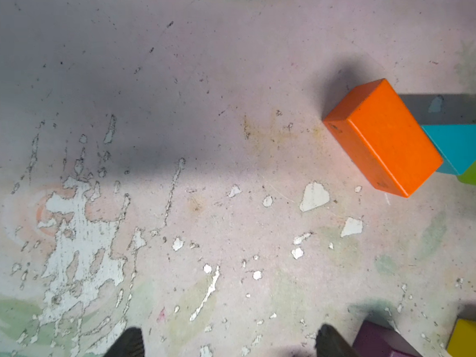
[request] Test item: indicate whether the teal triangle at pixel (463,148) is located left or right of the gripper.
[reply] right
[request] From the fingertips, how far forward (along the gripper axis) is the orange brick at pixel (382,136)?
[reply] 7.8 cm
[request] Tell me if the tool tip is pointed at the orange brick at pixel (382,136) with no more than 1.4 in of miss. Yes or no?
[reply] no
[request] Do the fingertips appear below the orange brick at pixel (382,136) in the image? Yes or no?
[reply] yes
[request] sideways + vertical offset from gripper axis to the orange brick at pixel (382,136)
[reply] 8.2 cm right, 3.4 cm up
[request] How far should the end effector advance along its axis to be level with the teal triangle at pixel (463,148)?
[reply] 8.3 cm
